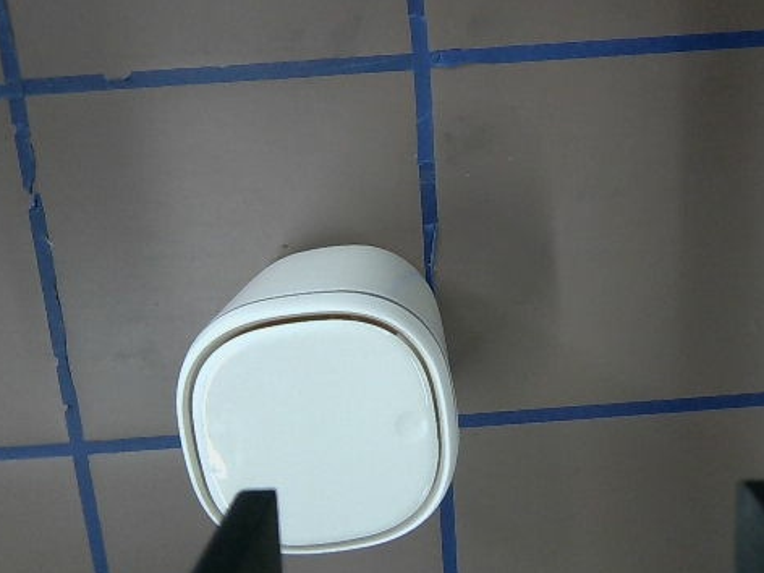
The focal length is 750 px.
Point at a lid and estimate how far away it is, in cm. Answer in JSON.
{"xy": [311, 408], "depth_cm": 34.3}
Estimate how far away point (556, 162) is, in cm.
46.3
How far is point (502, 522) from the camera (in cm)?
51.7
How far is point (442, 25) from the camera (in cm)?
44.1
